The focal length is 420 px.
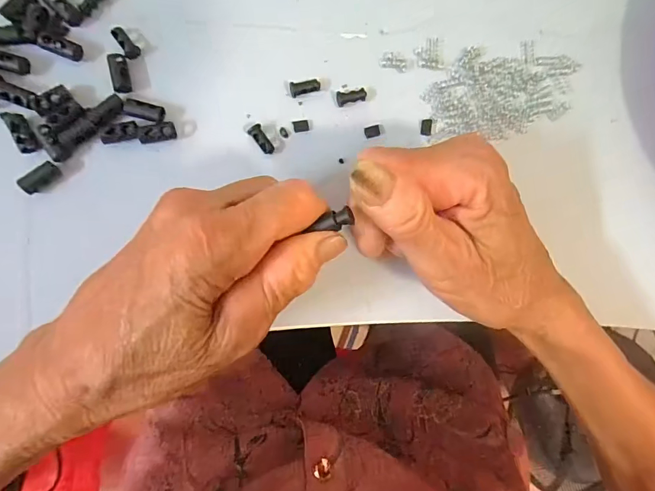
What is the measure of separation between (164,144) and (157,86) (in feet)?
0.102

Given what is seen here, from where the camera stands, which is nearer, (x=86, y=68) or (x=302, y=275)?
(x=302, y=275)

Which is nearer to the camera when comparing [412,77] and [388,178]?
[388,178]

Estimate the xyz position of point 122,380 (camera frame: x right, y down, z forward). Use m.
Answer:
(-0.070, 0.046, 0.148)

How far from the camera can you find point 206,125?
0.757 ft

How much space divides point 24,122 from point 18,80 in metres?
0.023

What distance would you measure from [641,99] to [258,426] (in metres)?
0.354

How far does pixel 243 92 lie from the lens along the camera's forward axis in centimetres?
23.5

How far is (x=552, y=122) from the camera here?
0.245 metres

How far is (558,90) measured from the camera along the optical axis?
245 millimetres

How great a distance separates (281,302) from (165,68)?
15.2 cm

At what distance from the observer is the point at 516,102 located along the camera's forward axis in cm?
24.0

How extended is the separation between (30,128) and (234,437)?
0.845 ft

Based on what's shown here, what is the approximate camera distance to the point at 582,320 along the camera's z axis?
192 millimetres

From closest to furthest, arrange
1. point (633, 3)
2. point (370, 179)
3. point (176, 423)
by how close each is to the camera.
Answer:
1. point (370, 179)
2. point (633, 3)
3. point (176, 423)

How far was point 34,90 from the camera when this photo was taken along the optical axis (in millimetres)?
219

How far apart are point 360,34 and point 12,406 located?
0.238 meters

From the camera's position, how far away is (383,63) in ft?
0.787

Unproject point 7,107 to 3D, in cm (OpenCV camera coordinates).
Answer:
(-16.2, -7.0, 22.1)

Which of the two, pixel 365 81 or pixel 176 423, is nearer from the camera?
pixel 365 81

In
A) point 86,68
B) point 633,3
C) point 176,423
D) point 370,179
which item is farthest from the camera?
point 176,423

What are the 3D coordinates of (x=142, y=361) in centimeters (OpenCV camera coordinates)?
(-6.2, 3.9, 14.6)

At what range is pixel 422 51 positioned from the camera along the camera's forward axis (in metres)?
0.241
